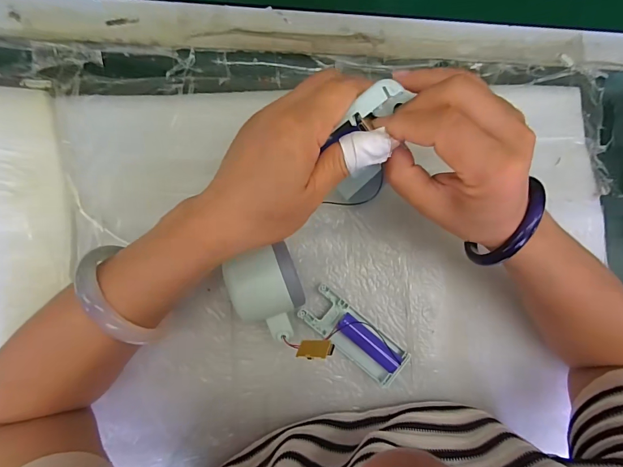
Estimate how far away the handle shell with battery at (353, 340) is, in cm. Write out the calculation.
Edge pixels: (302, 306), (391, 380)
True size ~ 10.5 cm
Size in pixels = sqrt((391 - 302)**2 + (380 - 306)**2) = 116 px
Focal length ~ 360 px
Depth = focal length * true size / size in pixels = 360 * 10.5 / 116 = 32.6 cm
